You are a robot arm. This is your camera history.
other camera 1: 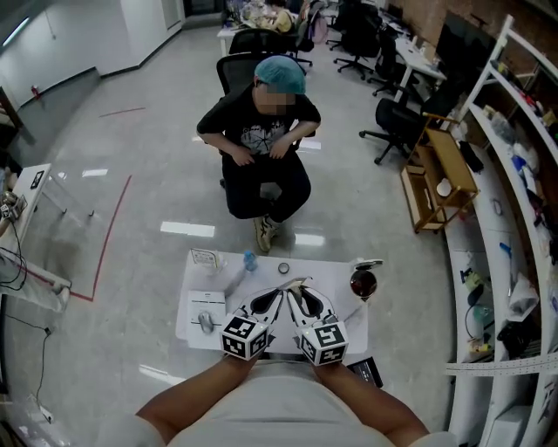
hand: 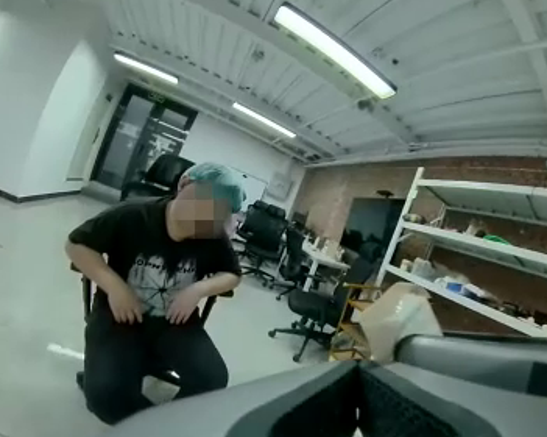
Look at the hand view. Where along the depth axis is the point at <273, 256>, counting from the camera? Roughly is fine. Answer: 3.6 metres
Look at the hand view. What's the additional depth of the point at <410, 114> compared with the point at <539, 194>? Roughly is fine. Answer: 1.7 metres
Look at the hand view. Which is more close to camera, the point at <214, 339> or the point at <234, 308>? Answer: The point at <214, 339>
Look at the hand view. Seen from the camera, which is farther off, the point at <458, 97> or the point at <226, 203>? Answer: The point at <458, 97>
